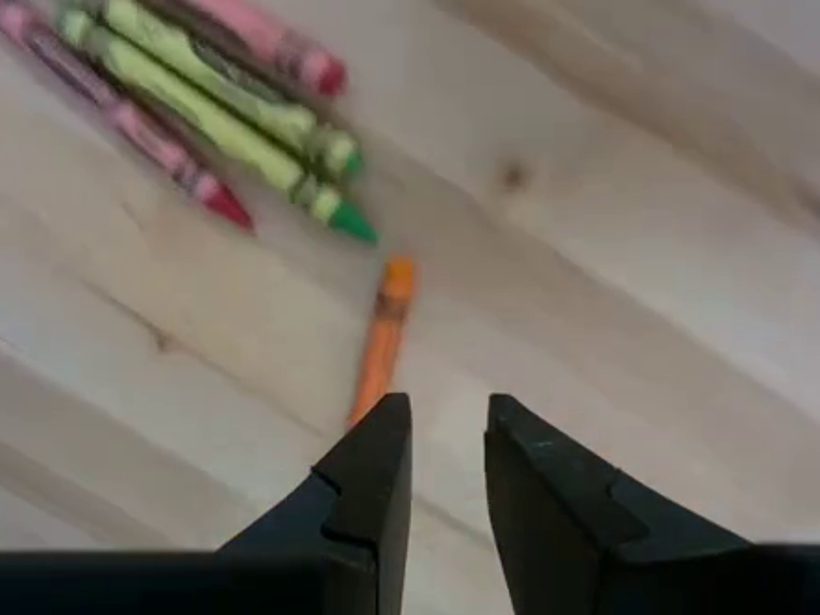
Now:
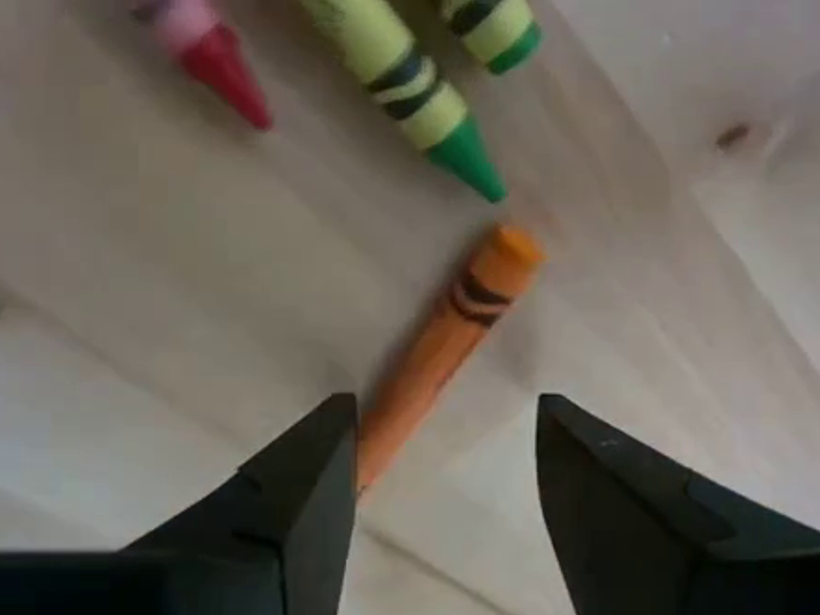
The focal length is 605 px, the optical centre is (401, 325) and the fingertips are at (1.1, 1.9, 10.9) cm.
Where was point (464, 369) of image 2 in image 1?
[401, 351]
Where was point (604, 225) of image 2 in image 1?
[455, 248]
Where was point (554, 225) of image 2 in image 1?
[421, 253]
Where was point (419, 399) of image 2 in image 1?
[383, 375]
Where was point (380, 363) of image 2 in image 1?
[357, 359]
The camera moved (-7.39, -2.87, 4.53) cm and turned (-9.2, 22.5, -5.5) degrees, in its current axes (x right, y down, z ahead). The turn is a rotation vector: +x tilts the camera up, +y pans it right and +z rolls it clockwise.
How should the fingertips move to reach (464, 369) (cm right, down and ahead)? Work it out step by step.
Match in image 1: (401, 351)
Lens distortion: small
Corrected for the turn = (401, 351) rotated by (9.2, -22.5, 5.5) degrees = (152, 238)
Shift in x = 152 - 464 = -312 px
Pixels from centre = 152 - 401 = -249 px
Depth = (focal length * move right - pixels from centre * move ahead) / shift = (605 * (-7.39) - (-249) * 4.53) / (-312) = (-4470.95 - (-1127.97)) / (-312) = -3342.98 / (-312) = 10.7 cm
Right of the camera = (x - centre x) * depth / focal length = (464 - 401) * 10.7 / 605 = 1.1 cm
Down from the camera = (y - centre y) * depth / focal length = (369 - 325) * 10.7 / 605 = 0.8 cm
Offset = (right, down, depth) - fingertips = (1.1, 0.8, 10.7) - (1.1, 1.9, 10.9) = (0.0, -1.1, -0.2) cm
Between the fingers? maybe
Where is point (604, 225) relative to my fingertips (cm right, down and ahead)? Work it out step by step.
Match in image 1: (455, 248)
Lens distortion: small
Corrected for the turn = (455, 248) rotated by (9.2, -22.5, 5.5) degrees = (222, 134)
Shift in x = 222 - 604 = -382 px
Pixels from centre = 222 - 401 = -179 px
Depth = (focal length * move right - pixels from centre * move ahead) / shift = (605 * (-7.39) - (-179) * 4.53) / (-382) = (-4470.95 - (-810.87)) / (-382) = -3660.08 / (-382) = 9.6 cm
Right of the camera = (x - centre x) * depth / focal length = (604 - 401) * 9.6 / 605 = 3.2 cm
Down from the camera = (y - centre y) * depth / focal length = (225 - 325) * 9.6 / 605 = -1.6 cm
Offset = (right, down, depth) - fingertips = (3.2, -1.6, 9.6) - (1.1, 1.9, 10.9) = (2.1, -3.5, -1.3) cm
Between the fingers? no
